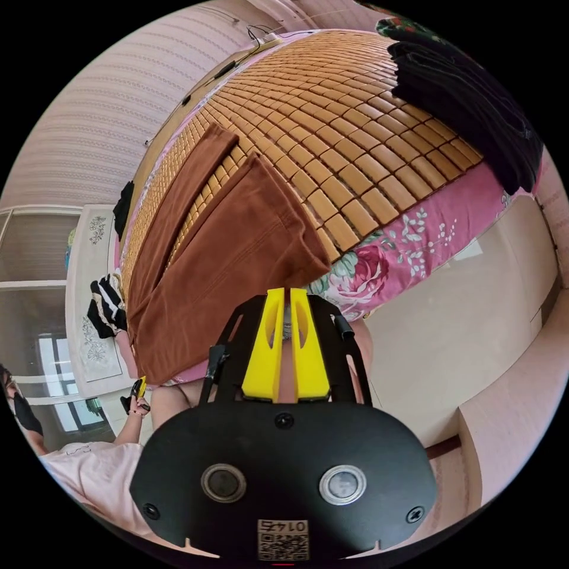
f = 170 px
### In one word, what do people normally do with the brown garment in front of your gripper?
Wear

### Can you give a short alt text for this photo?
Gripper facing brown trousers on a bed

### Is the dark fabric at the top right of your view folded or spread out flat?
Folded

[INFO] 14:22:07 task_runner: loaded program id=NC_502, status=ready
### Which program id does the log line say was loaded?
NC_502

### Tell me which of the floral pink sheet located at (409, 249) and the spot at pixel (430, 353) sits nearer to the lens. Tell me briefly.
The nearer one is the floral pink sheet located at (409, 249).

